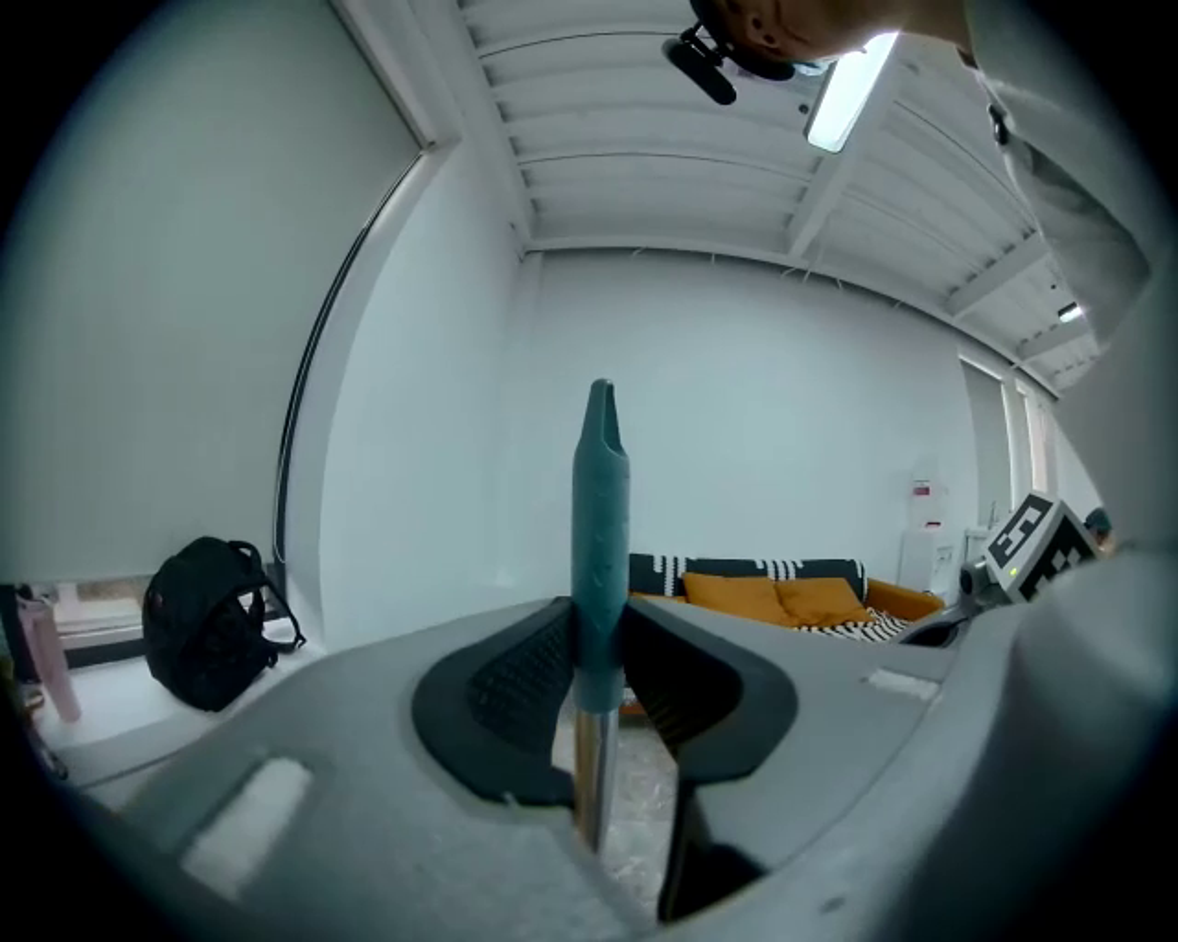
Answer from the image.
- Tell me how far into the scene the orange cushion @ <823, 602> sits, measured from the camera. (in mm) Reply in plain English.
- In camera coordinates, the orange cushion @ <823, 602> has a depth of 1093 millimeters.
